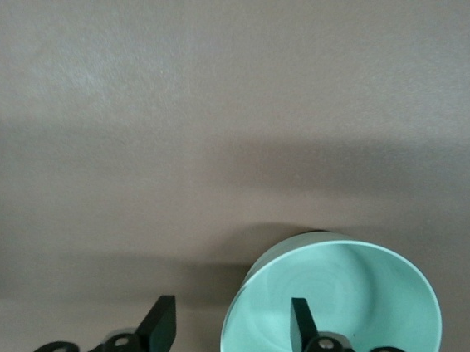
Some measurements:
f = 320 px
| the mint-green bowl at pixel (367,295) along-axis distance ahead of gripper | 5.0 cm |
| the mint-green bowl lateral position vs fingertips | 8.7 cm to the right |
